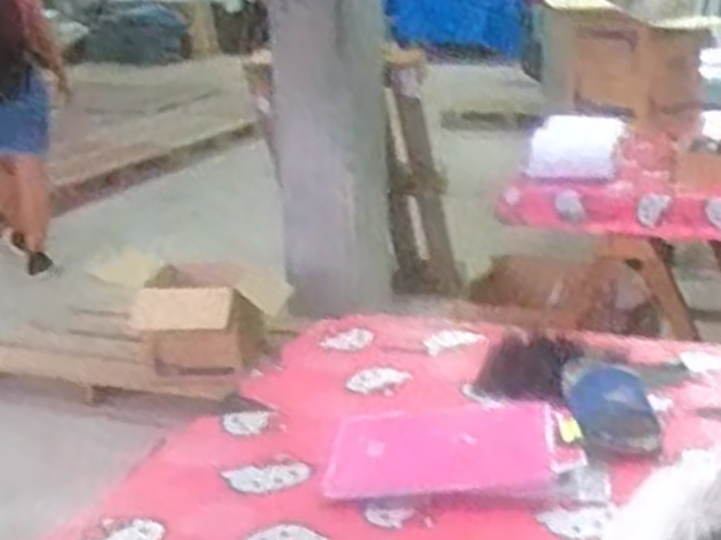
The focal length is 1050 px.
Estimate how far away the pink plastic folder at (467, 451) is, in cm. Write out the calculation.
Edges: (328, 453), (581, 451)
Physical size ≈ 25.3 cm
Apparent size = √((581 − 328)² + (453 − 451)²) = 253 px
Depth = focal length × physical size / apparent size = 1050 × 25.3 / 253 = 105.0 cm
